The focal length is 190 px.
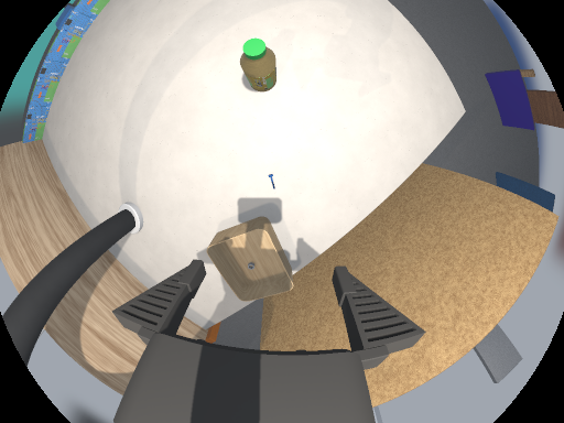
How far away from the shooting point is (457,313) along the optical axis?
0.27 m

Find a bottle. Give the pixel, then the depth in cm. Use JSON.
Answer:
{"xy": [259, 65], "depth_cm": 20.3}

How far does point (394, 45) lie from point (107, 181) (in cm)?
84.5

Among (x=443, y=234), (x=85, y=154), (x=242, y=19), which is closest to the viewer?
(x=242, y=19)

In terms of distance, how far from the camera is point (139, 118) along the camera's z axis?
12.44 inches

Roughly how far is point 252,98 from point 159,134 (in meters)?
0.23

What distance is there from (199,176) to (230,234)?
0.468ft

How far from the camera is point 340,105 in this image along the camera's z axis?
1.070ft

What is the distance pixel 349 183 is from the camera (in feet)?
1.27

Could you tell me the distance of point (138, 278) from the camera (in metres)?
0.49

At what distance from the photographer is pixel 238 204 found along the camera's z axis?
0.40m

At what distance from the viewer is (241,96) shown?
1.043ft

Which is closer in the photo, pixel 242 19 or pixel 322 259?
pixel 242 19

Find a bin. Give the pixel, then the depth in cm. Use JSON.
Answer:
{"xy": [253, 252], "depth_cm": 44.1}

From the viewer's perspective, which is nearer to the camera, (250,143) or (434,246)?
(250,143)

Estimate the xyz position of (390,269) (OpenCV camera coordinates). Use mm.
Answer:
(387, 206, 564)

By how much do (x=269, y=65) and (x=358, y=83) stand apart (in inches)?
8.40

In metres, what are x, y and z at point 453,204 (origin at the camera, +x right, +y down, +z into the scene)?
(0.644, -0.027, 0.490)

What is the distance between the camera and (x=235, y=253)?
1.451 feet
